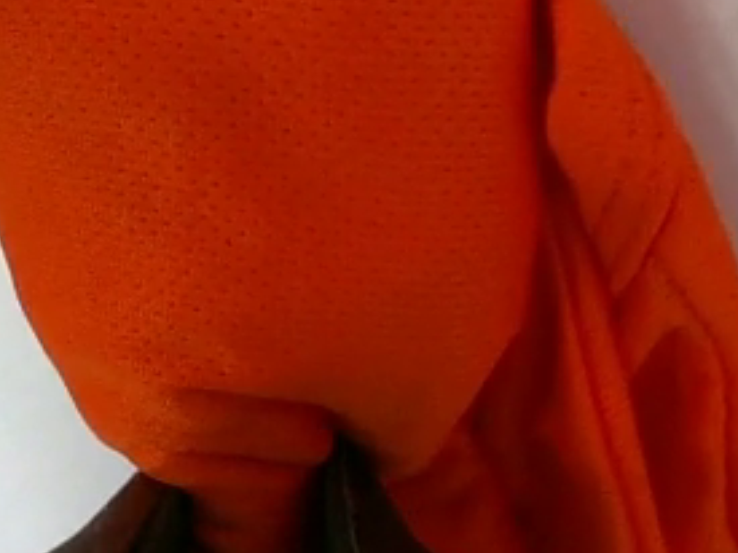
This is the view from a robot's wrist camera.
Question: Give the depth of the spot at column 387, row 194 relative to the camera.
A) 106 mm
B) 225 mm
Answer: A)

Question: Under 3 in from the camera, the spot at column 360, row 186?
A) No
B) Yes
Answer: A)

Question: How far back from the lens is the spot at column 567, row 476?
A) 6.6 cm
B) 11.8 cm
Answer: B)

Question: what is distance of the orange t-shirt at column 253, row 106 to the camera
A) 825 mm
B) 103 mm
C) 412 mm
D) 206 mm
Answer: B)

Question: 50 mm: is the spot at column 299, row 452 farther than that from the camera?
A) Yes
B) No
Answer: A)

